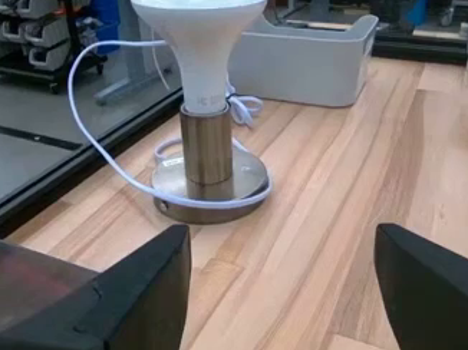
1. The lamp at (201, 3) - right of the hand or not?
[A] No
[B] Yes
A
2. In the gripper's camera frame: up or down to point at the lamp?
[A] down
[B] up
B
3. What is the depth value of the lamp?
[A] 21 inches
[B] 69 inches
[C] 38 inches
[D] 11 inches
D
